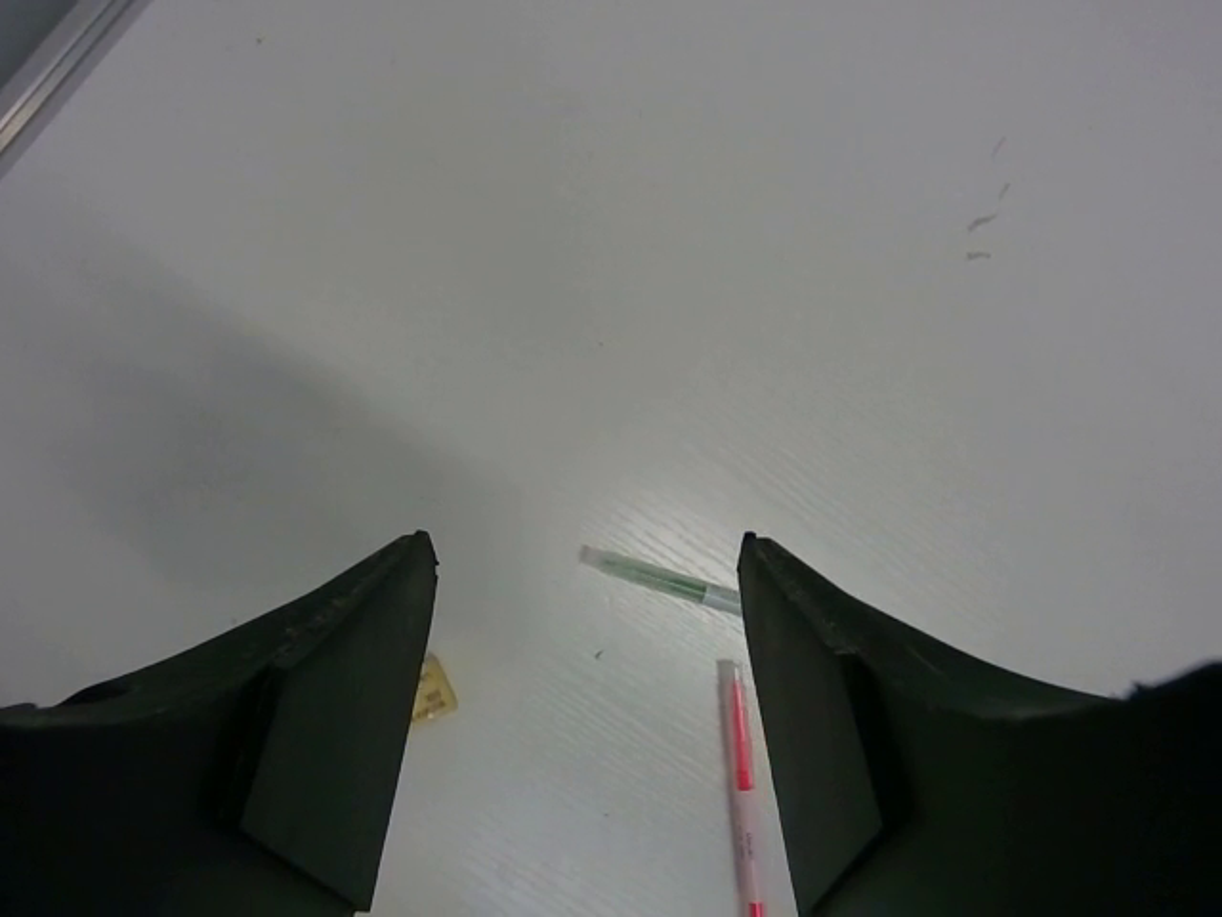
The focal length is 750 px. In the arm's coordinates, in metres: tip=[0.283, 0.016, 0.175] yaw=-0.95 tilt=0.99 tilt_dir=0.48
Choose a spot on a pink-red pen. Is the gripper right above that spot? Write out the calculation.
Pink-red pen: pixel (736, 730)
Going straight down, the gripper lands at: (520, 545)
Offset right in the image ≈ 0.094 m
Offset up in the image ≈ -0.082 m
Image right, in the arm's axes = (cos(yaw), sin(yaw)) = (cos(-0.95), sin(-0.95)) = (0.582, -0.813)
Image up, in the arm's axes = (-sin(yaw), cos(yaw)) = (0.813, 0.582)
Move = offset right * image right + offset up * image up = 0.094 * (0.582, -0.813) + (-0.082) * (0.813, 0.582) = (-0.012, -0.124) m
Goal = tip + move = (0.283, 0.016) + (-0.012, -0.124) = (0.271, -0.108) m
Length of the move = sqrt((-0.012)^2 + (-0.124)^2) = 0.125 m
Lined up (within 0.02 m)? 0.125 >= 0.02, so no
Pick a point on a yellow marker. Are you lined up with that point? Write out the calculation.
Yellow marker: pixel (434, 696)
Going straight down, the gripper lands at: (520, 545)
Offset right in the image ≈ -0.034 m
Offset up in the image ≈ -0.060 m
Image right, in the arm's axes = (cos(yaw), sin(yaw)) = (cos(-0.95), sin(-0.95)) = (0.582, -0.813)
Image up, in the arm's axes = (-sin(yaw), cos(yaw)) = (0.813, 0.582)
Move = offset right * image right + offset up * image up = -0.034 * (0.582, -0.813) + (-0.060) * (0.813, 0.582) = (-0.069, -0.007) m
Goal = tip + move = (0.283, 0.016) + (-0.069, -0.007) = (0.214, 0.009) m
Length of the move = sqrt((-0.069)^2 + (-0.007)^2) = 0.069 m
Lined up (within 0.02 m)? 0.069 >= 0.02, so no
